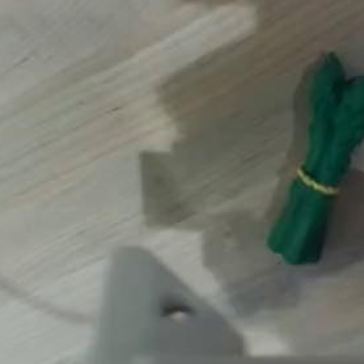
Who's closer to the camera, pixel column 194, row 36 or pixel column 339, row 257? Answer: pixel column 194, row 36
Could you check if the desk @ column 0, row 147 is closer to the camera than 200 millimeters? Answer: No.
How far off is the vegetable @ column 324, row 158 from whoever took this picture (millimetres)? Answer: 206
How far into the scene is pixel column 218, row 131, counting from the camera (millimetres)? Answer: 227
